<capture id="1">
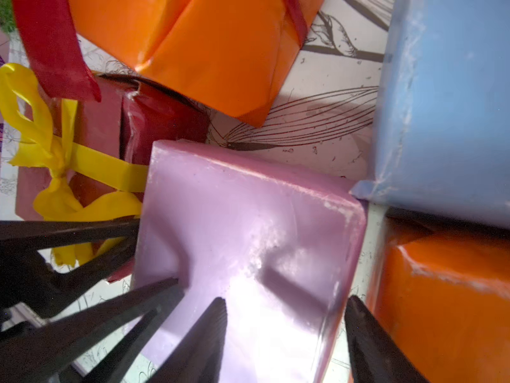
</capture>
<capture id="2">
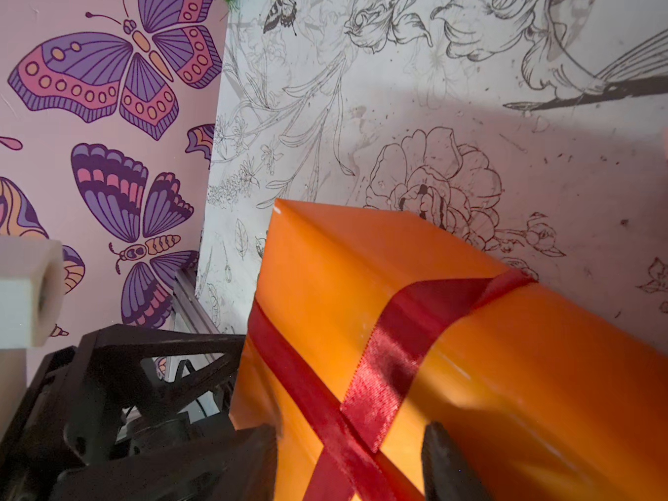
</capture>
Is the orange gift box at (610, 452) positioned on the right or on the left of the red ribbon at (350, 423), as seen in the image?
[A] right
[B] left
[A] right
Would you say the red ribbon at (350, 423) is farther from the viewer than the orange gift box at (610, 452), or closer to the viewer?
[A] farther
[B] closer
[A] farther
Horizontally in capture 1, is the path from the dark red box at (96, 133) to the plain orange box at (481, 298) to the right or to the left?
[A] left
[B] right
[B] right
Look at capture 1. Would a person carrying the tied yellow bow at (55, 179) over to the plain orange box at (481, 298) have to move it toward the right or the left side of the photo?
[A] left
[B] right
[B] right
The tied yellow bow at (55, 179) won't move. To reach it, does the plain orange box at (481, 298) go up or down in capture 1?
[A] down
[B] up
[B] up
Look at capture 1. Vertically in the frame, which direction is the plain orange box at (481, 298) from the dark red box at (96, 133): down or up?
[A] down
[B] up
[A] down
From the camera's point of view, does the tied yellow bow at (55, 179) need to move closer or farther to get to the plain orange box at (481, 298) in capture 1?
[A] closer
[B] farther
[A] closer
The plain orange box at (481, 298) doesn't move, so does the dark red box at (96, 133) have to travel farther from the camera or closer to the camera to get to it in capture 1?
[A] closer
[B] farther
[A] closer
